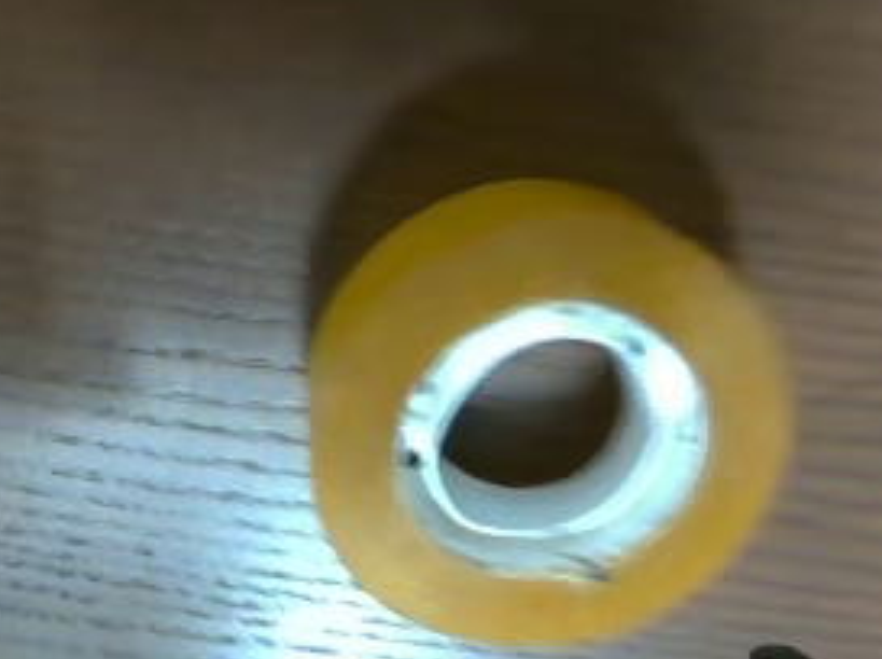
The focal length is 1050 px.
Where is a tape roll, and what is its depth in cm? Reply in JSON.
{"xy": [528, 266], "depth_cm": 11.5}
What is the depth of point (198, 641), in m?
0.149
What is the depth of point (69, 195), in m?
0.128
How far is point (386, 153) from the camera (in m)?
0.128
